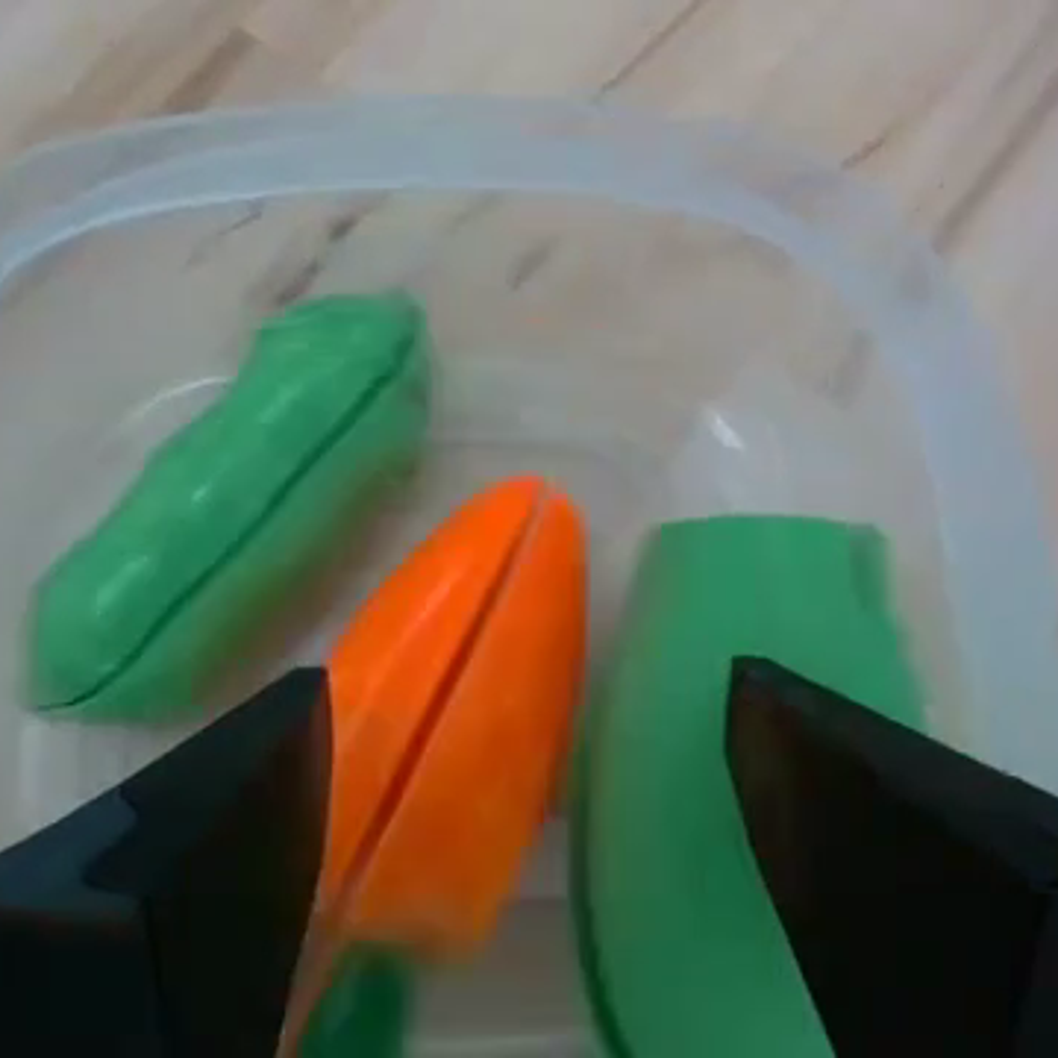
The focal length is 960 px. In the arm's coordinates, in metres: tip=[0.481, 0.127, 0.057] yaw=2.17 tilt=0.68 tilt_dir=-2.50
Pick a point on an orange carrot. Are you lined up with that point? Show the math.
Orange carrot: at (471, 692)
Going straight down, the gripper lands at: (517, 721)
Gap right in the image ~ -0.006 m
Gap up in the image ~ 0.003 m
Image right, in the arm's axes = (cos(yaw), sin(yaw)) = (cos(2.17), sin(2.17)) = (-0.564, 0.826)
Image up, in the arm's axes = (-sin(yaw), cos(yaw)) = (-0.826, -0.564)
Move = gap right * image right + gap up * image up = -0.006 * (-0.564, 0.826) + 0.003 * (-0.826, -0.564) = (0.001, -0.007) m
New position = tip + move = (0.481, 0.127) + (0.001, -0.007) = (0.482, 0.120) m
Length of the move = sqrt(0.001**2 + (-0.007)**2) = 0.007 m
Lined up (within 0.02 m)? 0.007 < 0.02, so yes
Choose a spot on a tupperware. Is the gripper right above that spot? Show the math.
Tupperware: at (868, 265)
Going straight down, the gripper lands at: (517, 721)
Gap right in the image ~ 0.071 m
Gap up in the image ~ 0.092 m
Image right, in the arm's axes = (cos(yaw), sin(yaw)) = (cos(2.17), sin(2.17)) = (-0.564, 0.826)
Image up, in the arm's axes = (-sin(yaw), cos(yaw)) = (-0.826, -0.564)
Move = gap right * image right + gap up * image up = 0.071 * (-0.564, 0.826) + 0.092 * (-0.826, -0.564) = (-0.116, 0.007) m
New position = tip + move = (0.481, 0.127) + (-0.116, 0.007) = (0.365, 0.134) m
Length of the move = sqrt((-0.116)**2 + 0.007**2) = 0.116 m
Lined up (within 0.02 m)? 0.116 >= 0.02, so no
